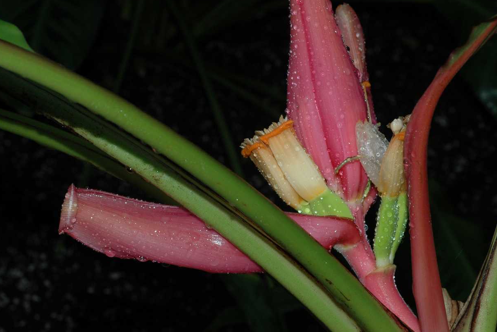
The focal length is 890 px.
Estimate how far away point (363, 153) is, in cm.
41.5
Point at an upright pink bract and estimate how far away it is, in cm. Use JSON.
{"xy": [321, 81], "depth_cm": 41.1}
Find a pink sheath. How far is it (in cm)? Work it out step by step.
Location: (172, 232)
Endpoints: (62, 222), (355, 242)
Span in the image = sqrt((355 - 62)^2 + (242 - 222)^2) = 294 px
Actual span ≈ 12.8 cm
Depth = focal length * actual span / span in the image = 890 * 12.8 / 294 = 38.7 cm
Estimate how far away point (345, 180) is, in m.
0.42
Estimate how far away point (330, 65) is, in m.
0.41
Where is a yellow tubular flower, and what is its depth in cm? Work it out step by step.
Location: (293, 159)
Endpoints: (271, 124), (317, 196)
Span in the image = sqrt((317 - 271)^2 + (196 - 124)^2) = 85 px
Actual span ≈ 3.9 cm
Depth = focal length * actual span / span in the image = 890 * 3.9 / 85 = 40.8 cm
